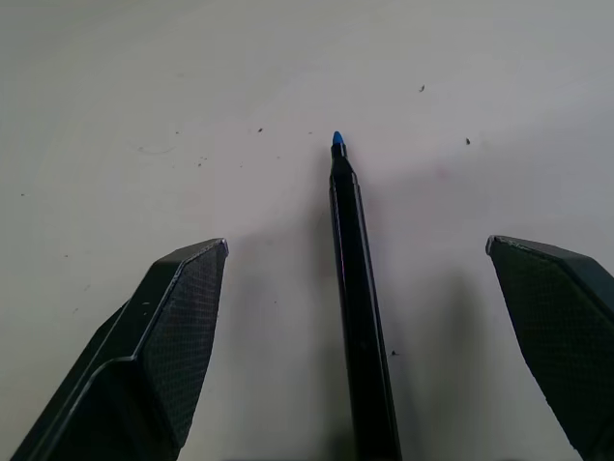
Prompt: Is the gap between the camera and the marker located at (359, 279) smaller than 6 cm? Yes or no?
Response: No.

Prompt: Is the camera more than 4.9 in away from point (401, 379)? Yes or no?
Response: No.

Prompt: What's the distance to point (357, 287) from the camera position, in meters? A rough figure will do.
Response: 0.10 m.

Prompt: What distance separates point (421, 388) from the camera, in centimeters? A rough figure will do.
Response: 10 cm.

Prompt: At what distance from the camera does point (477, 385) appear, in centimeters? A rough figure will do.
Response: 9 cm.

